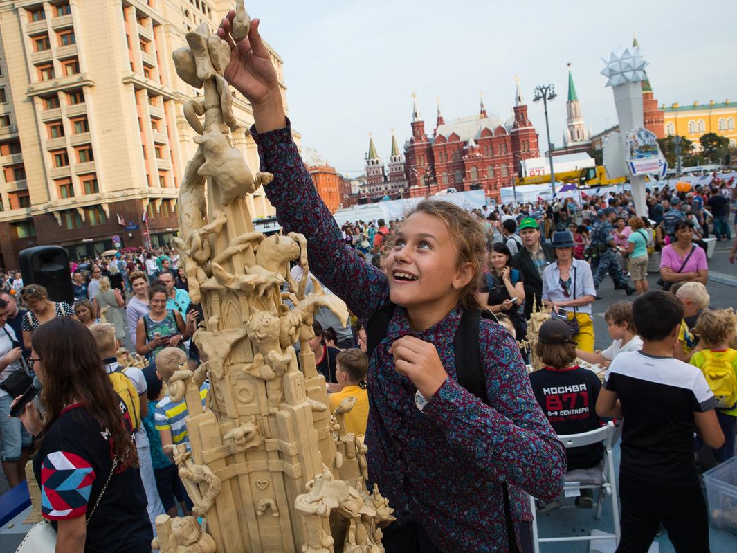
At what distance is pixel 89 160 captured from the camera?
32340mm

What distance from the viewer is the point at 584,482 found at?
350 cm

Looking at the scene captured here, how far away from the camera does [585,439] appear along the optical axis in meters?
3.32

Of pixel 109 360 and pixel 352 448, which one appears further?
pixel 109 360

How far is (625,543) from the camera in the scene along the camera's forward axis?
108 inches

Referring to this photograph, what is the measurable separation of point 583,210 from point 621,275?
34.5 ft

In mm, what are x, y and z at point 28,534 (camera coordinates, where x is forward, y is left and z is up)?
(2007, 1389, -1053)

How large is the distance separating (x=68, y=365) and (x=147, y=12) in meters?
39.6

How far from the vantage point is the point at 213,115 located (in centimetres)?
150

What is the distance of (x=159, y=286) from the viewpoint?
561 centimetres

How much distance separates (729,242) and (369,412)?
57.4 feet

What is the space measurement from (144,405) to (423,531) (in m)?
2.96

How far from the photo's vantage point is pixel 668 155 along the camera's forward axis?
66.2 meters

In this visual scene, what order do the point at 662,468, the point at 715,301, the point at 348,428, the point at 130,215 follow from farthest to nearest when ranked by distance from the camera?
1. the point at 130,215
2. the point at 715,301
3. the point at 348,428
4. the point at 662,468

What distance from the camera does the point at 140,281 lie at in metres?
6.28

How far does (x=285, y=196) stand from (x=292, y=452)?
2.55 feet

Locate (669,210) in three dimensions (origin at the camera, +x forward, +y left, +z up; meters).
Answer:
(14.01, -8.29, 1.83)

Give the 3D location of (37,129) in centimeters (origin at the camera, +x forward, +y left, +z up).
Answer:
(3232, 2172, 967)

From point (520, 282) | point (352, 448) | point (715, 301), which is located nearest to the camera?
point (352, 448)

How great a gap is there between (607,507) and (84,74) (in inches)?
1426

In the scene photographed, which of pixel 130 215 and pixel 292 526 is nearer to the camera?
pixel 292 526

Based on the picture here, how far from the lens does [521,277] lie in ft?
20.7

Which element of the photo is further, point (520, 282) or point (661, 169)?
point (661, 169)
